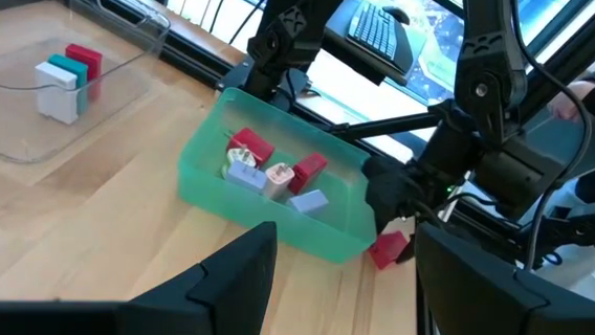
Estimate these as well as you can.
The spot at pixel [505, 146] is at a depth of 13.7 inches.
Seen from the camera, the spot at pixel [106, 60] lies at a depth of 21.0 inches.
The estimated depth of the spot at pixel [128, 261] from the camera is 13.5 inches.
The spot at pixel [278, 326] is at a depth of 14.2 inches.
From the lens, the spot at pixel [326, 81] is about 32.5 inches away.
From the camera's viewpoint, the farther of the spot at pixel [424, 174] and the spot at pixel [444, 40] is the spot at pixel [444, 40].
